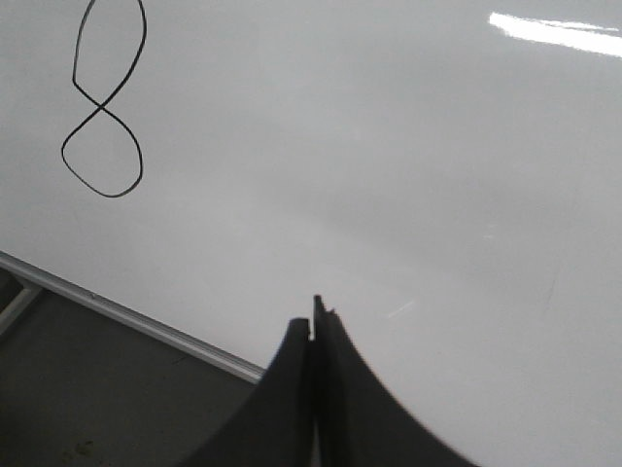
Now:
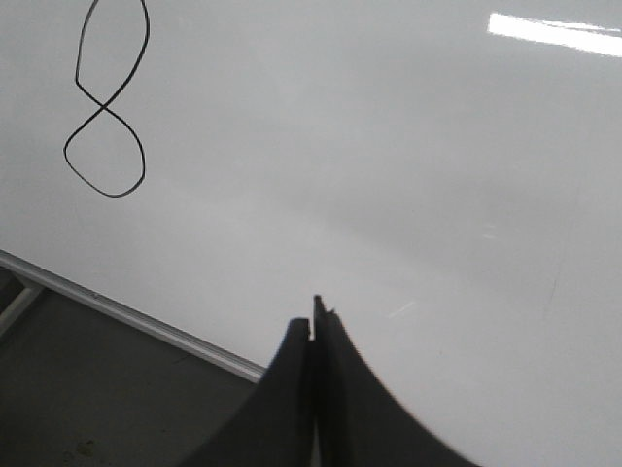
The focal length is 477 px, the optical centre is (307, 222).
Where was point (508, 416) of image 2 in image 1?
[507, 417]
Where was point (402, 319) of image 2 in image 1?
[401, 319]
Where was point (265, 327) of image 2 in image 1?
[264, 327]
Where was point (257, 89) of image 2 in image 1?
[254, 88]
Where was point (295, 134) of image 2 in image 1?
[293, 134]
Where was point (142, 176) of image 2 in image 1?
[139, 176]
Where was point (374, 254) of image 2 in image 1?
[372, 254]
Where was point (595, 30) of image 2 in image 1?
[593, 29]
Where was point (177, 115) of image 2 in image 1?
[174, 115]
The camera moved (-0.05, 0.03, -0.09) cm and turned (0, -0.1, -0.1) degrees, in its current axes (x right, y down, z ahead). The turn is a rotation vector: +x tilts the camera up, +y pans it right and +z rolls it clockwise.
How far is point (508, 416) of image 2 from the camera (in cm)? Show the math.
Match in image 1: (507, 417)
Lens distortion: small
Corrected for the turn = (507, 417) rotated by (0, 0.1, 0.1) degrees = (508, 417)
Disparity in y = 417 - 416 = 1 px, too small to triangulate
Depth by eye ~ 33.0 cm
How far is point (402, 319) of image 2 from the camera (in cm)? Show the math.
Match in image 1: (401, 319)
Lens distortion: small
Corrected for the turn = (401, 319) rotated by (0, 0.1, 0.1) degrees = (402, 319)
Disparity in x = 402 - 402 = 0 px, too small to triangulate
Depth by eye ~ 33.8 cm
